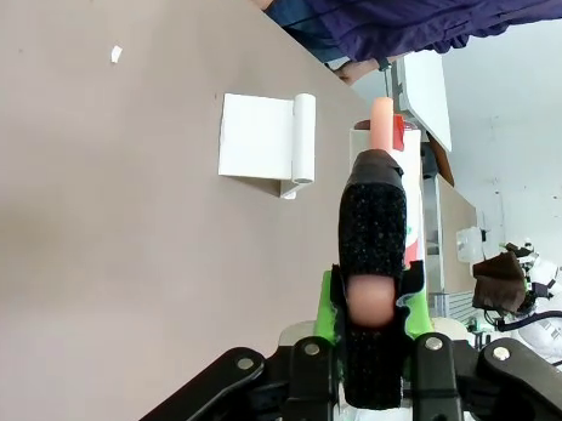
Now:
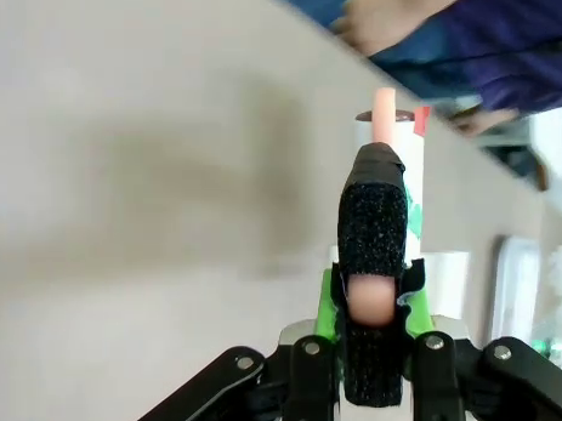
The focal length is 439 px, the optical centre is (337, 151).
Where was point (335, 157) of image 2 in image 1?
[215, 48]
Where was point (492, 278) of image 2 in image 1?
hidden
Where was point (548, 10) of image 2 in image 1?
out of view
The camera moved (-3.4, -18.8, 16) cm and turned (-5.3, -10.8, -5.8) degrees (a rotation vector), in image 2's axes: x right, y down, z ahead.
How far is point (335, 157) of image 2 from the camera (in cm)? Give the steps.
In image 1: (215, 48)
Lens distortion: too large to triangulate
Estimated depth ~ 35.7 cm
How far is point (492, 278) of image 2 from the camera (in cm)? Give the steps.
In image 1: hidden, so can't triangulate
Estimated depth ~ 70.7 cm
